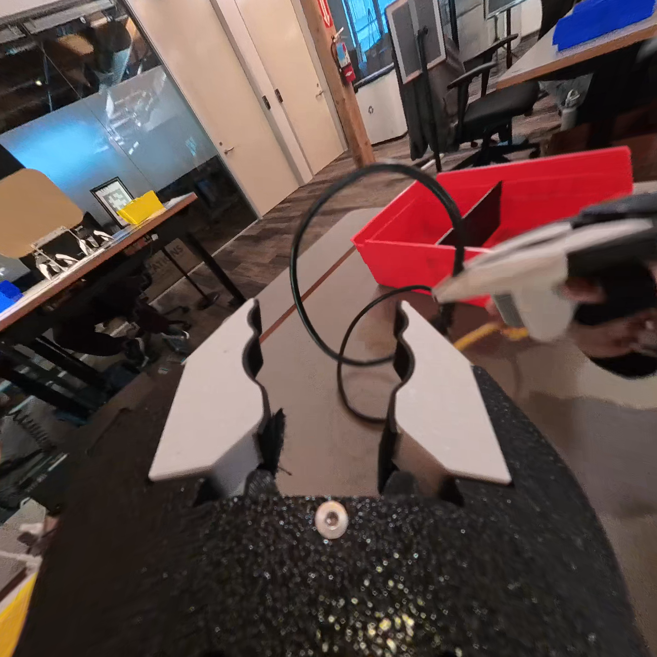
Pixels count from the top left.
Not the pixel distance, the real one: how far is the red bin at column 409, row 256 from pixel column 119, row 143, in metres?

roughly 3.920 m

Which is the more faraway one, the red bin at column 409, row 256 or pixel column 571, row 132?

It's pixel column 571, row 132.

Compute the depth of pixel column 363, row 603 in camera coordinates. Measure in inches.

Maybe 1.6 in.

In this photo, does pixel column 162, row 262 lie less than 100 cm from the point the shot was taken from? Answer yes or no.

no

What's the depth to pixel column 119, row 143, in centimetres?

292.9 cm or so.

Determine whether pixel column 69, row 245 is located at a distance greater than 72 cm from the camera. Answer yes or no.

yes

